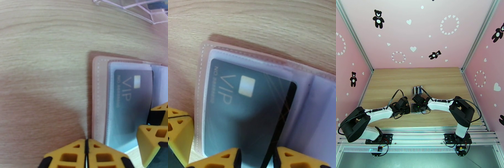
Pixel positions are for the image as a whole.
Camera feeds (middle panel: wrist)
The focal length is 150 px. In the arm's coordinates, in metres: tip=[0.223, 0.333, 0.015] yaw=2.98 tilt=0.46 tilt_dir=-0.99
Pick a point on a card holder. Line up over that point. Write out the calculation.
Card holder: at (332, 111)
Spot straight below the gripper: (259, 152)
Offset right in the picture ≈ 0.045 m
Offset up in the picture ≈ 0.032 m
Picture right, in the arm's axes = (cos(yaw), sin(yaw)) = (cos(2.98), sin(2.98)) = (-0.987, 0.161)
Picture up, in the arm's axes = (-sin(yaw), cos(yaw)) = (-0.161, -0.987)
Move = offset right · picture right + offset up · picture up = 0.045 · (-0.987, 0.161) + 0.032 · (-0.161, -0.987) = (-0.050, -0.024) m
Goal = tip + move = (0.223, 0.333) + (-0.050, -0.024) = (0.173, 0.309) m
Distance to move = √((-0.050)² + (-0.024)²) = 0.055 m
Lined up to begin with (within 0.02 m)? 0.055 ≥ 0.02, so no
